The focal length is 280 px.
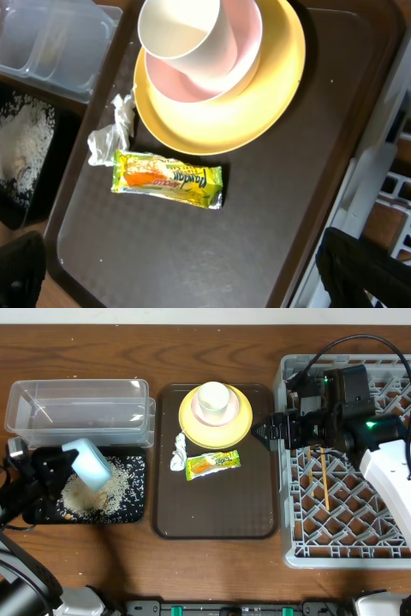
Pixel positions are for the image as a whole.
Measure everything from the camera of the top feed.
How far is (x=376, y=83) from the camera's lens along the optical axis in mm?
240

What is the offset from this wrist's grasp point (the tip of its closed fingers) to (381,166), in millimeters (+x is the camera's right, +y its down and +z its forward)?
(100, -28, 58)

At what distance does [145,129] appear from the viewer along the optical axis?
1.075ft

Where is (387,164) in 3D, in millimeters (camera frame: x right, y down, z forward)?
(93, 5, 152)

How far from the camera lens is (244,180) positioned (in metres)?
0.276

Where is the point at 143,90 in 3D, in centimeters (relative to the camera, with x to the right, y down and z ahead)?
(-7.3, -7.4, 32.0)

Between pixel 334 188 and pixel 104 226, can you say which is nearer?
pixel 334 188

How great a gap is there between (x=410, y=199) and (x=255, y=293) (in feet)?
0.479

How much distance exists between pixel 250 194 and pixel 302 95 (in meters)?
0.103

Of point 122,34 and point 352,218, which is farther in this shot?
point 122,34

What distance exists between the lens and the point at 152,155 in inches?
12.20

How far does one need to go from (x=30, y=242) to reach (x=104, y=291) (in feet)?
0.945

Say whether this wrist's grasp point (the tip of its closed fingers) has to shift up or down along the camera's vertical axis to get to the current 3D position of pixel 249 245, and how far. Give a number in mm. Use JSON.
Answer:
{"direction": "down", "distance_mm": 52}

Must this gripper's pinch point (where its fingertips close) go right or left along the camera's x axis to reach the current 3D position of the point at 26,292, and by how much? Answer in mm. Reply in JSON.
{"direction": "left", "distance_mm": 45}

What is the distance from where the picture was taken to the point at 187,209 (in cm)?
29.6

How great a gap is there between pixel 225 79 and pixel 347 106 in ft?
0.354

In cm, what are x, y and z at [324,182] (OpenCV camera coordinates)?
(10.0, 2.4, 24.8)

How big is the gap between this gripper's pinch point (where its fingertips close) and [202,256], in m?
0.201

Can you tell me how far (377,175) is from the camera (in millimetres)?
153

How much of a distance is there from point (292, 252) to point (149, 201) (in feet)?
0.516

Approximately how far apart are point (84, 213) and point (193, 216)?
0.158m

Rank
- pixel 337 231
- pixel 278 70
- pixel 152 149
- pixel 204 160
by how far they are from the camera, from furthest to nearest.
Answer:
pixel 152 149
pixel 204 160
pixel 278 70
pixel 337 231

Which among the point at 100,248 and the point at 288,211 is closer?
the point at 288,211

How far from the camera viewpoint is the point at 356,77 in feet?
0.817

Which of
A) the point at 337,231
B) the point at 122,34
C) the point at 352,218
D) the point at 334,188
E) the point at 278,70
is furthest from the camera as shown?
the point at 122,34

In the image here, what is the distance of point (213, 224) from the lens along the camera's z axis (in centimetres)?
28.3

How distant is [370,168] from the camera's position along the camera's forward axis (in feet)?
0.504
